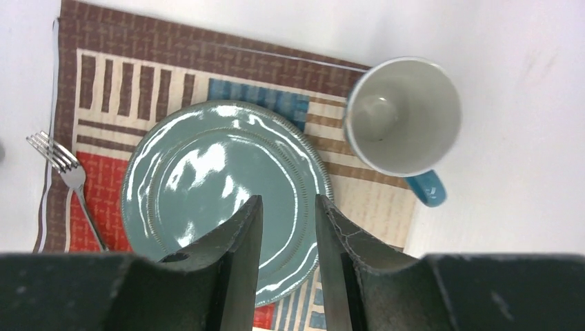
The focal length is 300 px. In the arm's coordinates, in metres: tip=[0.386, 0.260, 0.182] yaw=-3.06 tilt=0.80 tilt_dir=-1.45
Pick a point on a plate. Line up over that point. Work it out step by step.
Plate: pixel (224, 152)
Spot straight below the gripper: (295, 169)
Error right in the picture ≈ -0.074 m
Error up in the picture ≈ 0.017 m
Picture right, in the arm's axes = (cos(yaw), sin(yaw)) = (cos(-3.06), sin(-3.06)) = (-0.997, -0.082)
Picture up, in the arm's axes = (-sin(yaw), cos(yaw)) = (0.082, -0.997)
Move = error right × picture right + error up × picture up = -0.074 × (-0.997, -0.082) + 0.017 × (0.082, -0.997) = (0.075, -0.011) m
Target = tip + move = (0.386, 0.260) + (0.075, -0.011) = (0.461, 0.249) m
Length of the move = √(0.075² + (-0.011)²) = 0.076 m
Lined up before moving (within 0.02 m)? 0.076 ≥ 0.02, so no
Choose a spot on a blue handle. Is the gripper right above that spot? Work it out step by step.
Blue handle: pixel (425, 184)
Spot straight below the gripper: (295, 169)
Error right in the picture ≈ 0.101 m
Error up in the picture ≈ -0.004 m
Picture right, in the arm's axes = (cos(yaw), sin(yaw)) = (cos(-3.06), sin(-3.06)) = (-0.997, -0.082)
Picture up, in the arm's axes = (-sin(yaw), cos(yaw)) = (0.082, -0.997)
Move = error right × picture right + error up × picture up = 0.101 × (-0.997, -0.082) + (-0.004) × (0.082, -0.997) = (-0.101, -0.004) m
Target = tip + move = (0.386, 0.260) + (-0.101, -0.004) = (0.285, 0.256) m
Length of the move = √((-0.101)² + (-0.004)²) = 0.101 m
Lined up (within 0.02 m)? 0.101 ≥ 0.02, so no
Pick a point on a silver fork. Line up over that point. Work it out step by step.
Silver fork: pixel (61, 158)
Spot straight below the gripper: (295, 169)
Error right in the picture ≈ -0.256 m
Error up in the picture ≈ 0.009 m
Picture right, in the arm's axes = (cos(yaw), sin(yaw)) = (cos(-3.06), sin(-3.06)) = (-0.997, -0.082)
Picture up, in the arm's axes = (-sin(yaw), cos(yaw)) = (0.082, -0.997)
Move = error right × picture right + error up × picture up = -0.256 × (-0.997, -0.082) + 0.009 × (0.082, -0.997) = (0.256, 0.012) m
Target = tip + move = (0.386, 0.260) + (0.256, 0.012) = (0.642, 0.272) m
Length of the move = √(0.256² + 0.012²) = 0.256 m
Lined up before moving (within 0.02 m)? 0.256 ≥ 0.02, so no
